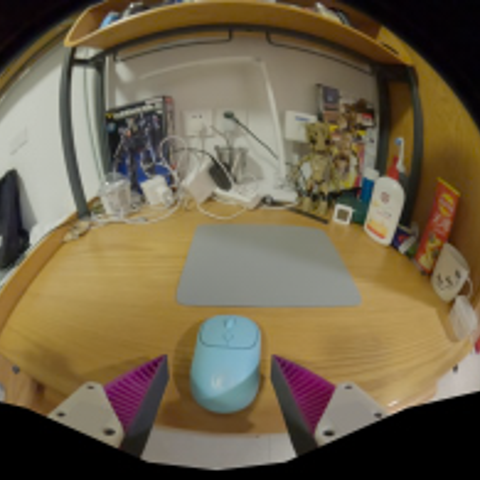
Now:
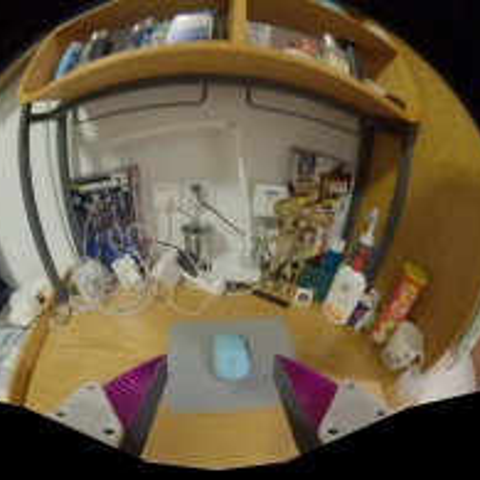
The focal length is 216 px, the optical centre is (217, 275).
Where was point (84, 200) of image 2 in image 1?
[119, 126]
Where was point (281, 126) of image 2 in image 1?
[304, 68]
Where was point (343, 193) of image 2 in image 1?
[369, 126]
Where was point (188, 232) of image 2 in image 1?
[221, 149]
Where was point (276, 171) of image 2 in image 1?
[305, 103]
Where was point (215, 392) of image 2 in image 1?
[246, 285]
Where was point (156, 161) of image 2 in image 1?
[189, 93]
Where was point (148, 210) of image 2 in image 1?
[181, 137]
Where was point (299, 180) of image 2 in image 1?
[326, 109]
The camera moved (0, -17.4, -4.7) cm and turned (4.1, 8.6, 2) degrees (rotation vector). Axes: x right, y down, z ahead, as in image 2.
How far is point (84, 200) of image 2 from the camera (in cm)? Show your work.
Match in image 1: (119, 126)
Lens distortion: too large to triangulate
Depth ~ 46.7 cm
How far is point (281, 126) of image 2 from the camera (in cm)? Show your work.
Match in image 1: (304, 68)
Lens distortion: too large to triangulate
Depth ~ 45.1 cm
